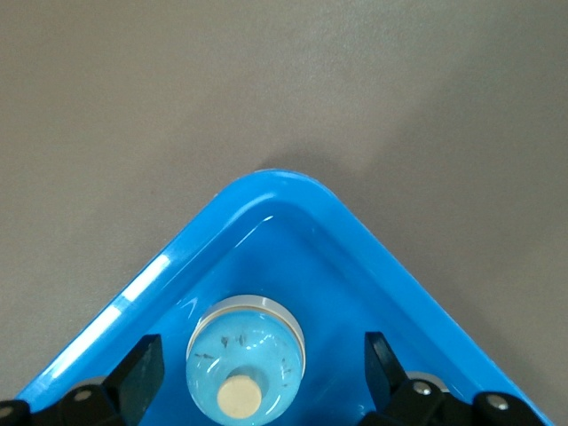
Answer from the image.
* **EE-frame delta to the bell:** 0.8 cm to the left, then 0.6 cm down, then 0.8 cm back
